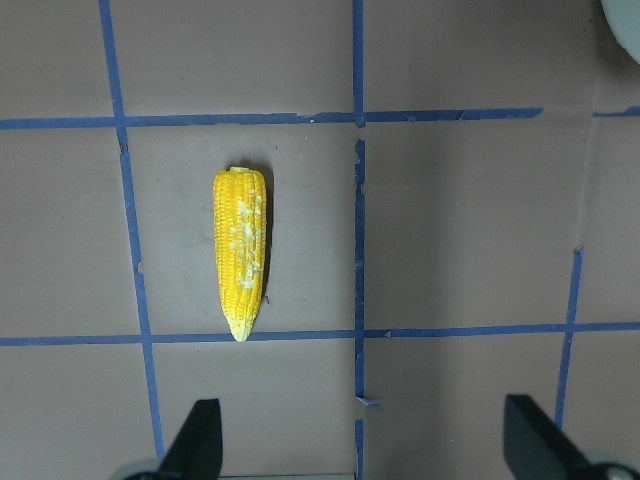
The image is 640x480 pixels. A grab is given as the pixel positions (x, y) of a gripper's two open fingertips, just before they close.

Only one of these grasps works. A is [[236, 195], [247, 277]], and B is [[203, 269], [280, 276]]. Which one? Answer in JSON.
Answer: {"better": "B", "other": "too_narrow"}

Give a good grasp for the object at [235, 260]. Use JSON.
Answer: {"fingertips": [[208, 255], [275, 256]]}

